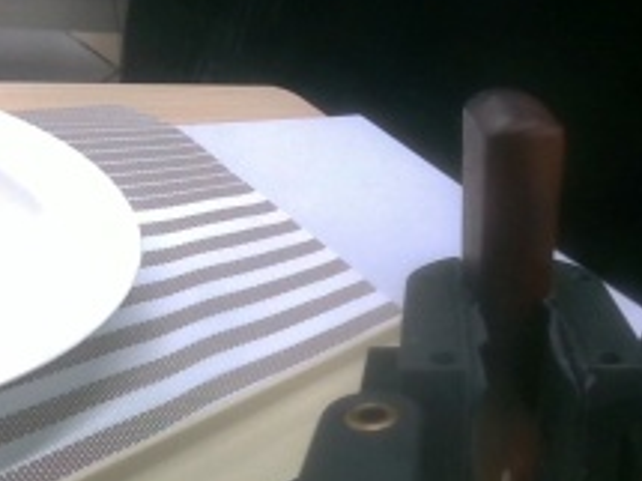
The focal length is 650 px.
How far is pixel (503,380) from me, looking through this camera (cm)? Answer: 8.8 cm
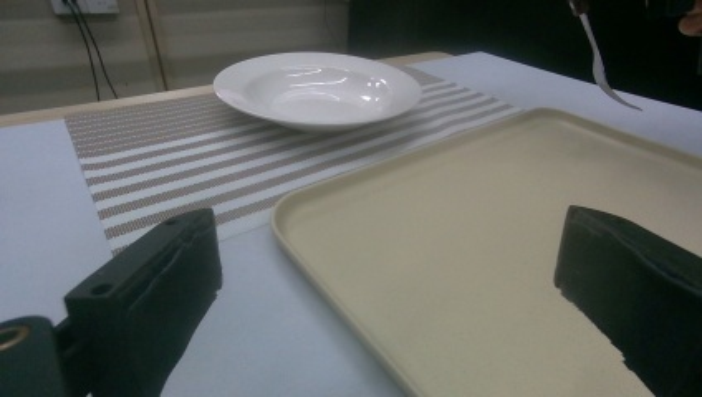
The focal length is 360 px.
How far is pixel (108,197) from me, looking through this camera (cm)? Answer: 25.3 cm
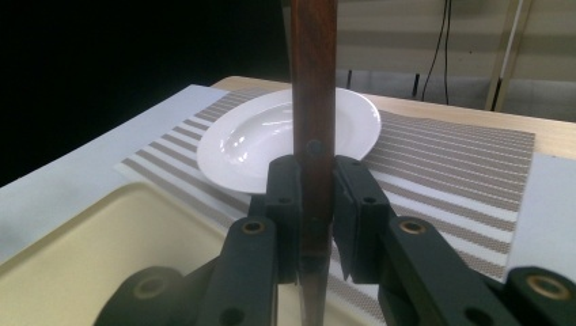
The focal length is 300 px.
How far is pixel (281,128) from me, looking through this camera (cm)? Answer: 40.0 cm
